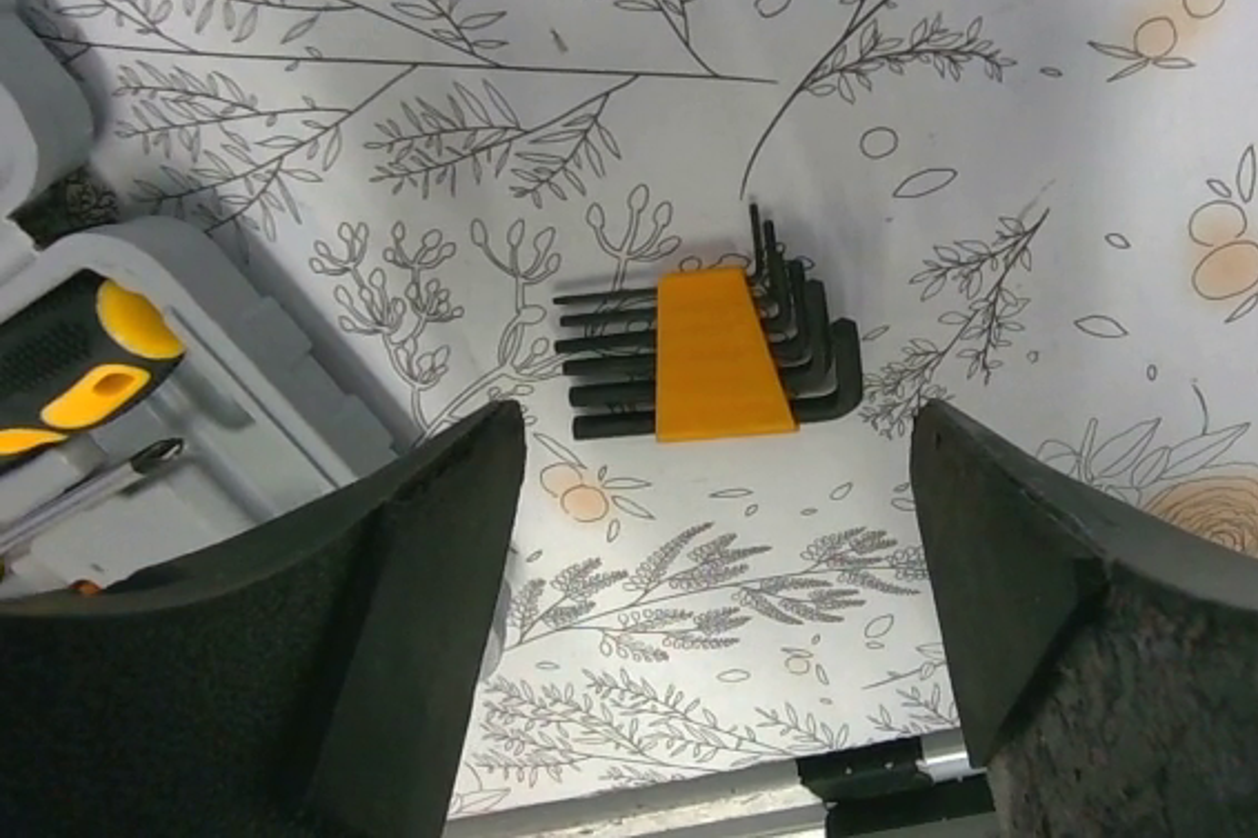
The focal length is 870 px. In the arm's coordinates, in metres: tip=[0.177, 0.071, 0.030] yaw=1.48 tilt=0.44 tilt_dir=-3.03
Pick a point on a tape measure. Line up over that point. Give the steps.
Tape measure: at (85, 350)
Going straight down, the gripper lands at: (725, 367)
Gap right in the picture: about -0.114 m
Gap up in the picture: about 0.010 m
Picture right, in the arm's axes = (cos(yaw), sin(yaw)) = (cos(1.48), sin(1.48)) = (0.091, 0.996)
Picture up, in the arm's axes = (-sin(yaw), cos(yaw)) = (-0.996, 0.091)
Move = gap right * picture right + gap up * picture up = -0.114 * (0.091, 0.996) + 0.010 * (-0.996, 0.091) = (-0.020, -0.113) m
Target = tip + move = (0.177, 0.071) + (-0.020, -0.113) = (0.157, -0.042) m
Length of the move = sqrt((-0.020)^2 + (-0.113)^2) = 0.115 m
Already lined up (within 0.02 m)? 0.115 >= 0.02, so no
